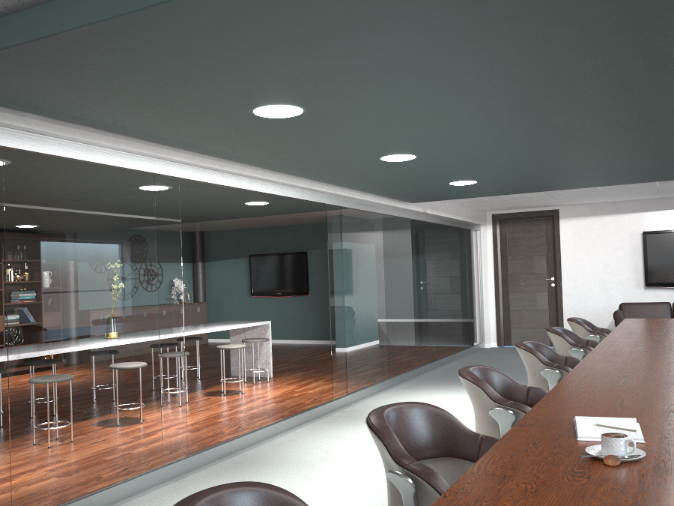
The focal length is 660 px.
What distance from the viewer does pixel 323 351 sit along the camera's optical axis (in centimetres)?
1085

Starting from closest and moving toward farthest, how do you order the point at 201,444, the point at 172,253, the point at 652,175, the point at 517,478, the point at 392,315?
the point at 517,478 < the point at 172,253 < the point at 201,444 < the point at 652,175 < the point at 392,315

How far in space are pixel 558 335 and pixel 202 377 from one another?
16.1 ft

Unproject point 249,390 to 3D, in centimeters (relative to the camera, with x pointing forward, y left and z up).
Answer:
(723, 96, -151)

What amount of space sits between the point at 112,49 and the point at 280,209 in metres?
5.51

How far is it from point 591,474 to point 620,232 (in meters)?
9.09

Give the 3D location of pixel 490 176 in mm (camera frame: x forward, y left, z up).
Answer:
(5782, -1326, 661)

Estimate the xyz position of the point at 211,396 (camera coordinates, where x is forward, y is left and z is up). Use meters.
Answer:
(6.93, 1.32, -1.51)

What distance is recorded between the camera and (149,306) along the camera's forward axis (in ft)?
13.0

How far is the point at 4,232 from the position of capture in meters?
3.13

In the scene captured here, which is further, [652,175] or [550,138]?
[652,175]

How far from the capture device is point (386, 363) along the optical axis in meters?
7.11

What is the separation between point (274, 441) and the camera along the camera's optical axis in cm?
493

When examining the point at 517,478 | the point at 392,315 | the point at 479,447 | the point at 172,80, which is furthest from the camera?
the point at 392,315

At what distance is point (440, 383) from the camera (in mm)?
7320

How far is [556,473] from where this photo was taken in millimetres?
1615

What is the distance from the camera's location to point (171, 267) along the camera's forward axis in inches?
164

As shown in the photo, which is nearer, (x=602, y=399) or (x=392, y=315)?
(x=602, y=399)

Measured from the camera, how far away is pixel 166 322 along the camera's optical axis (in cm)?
411

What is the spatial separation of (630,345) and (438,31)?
9.31 ft

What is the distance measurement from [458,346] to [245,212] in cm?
366

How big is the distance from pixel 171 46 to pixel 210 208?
5171 millimetres

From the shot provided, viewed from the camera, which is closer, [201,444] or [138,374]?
[138,374]
